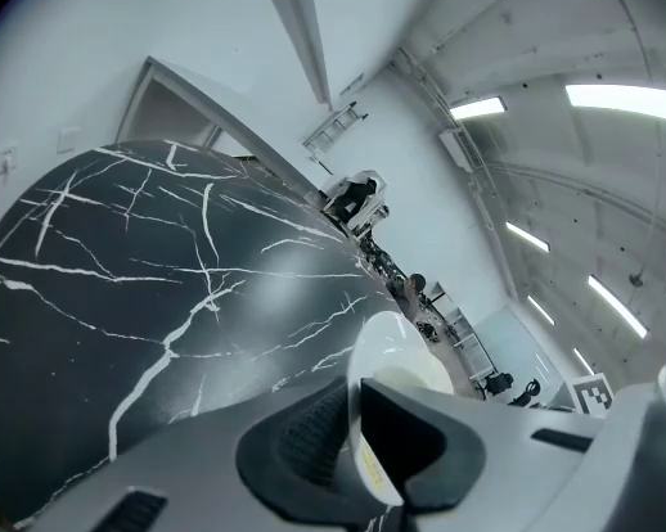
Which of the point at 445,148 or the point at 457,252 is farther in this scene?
the point at 457,252

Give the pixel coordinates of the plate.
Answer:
(387,359)

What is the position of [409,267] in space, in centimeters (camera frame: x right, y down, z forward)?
(204.3, 3.0, 494.9)

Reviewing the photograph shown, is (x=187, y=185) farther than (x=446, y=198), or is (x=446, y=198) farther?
(x=446, y=198)

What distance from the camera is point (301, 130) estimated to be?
311.7 cm

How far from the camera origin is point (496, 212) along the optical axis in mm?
3698

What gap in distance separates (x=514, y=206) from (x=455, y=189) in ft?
5.26

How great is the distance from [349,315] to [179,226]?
0.29 meters

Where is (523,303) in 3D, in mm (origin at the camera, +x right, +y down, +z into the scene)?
(6265, 1129, 4579)

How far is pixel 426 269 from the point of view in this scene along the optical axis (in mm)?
4943

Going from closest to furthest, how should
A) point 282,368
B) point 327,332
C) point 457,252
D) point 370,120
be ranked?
point 282,368 < point 327,332 < point 370,120 < point 457,252

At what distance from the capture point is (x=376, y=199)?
242.3cm

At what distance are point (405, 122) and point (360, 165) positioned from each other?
131.3 centimetres

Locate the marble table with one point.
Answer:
[135,297]

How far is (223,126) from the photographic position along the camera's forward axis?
1.985 ft

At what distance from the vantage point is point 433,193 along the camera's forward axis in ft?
13.21

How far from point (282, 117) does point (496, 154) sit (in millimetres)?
3862

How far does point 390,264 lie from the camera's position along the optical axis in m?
4.10

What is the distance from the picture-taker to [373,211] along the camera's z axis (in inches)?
100.50
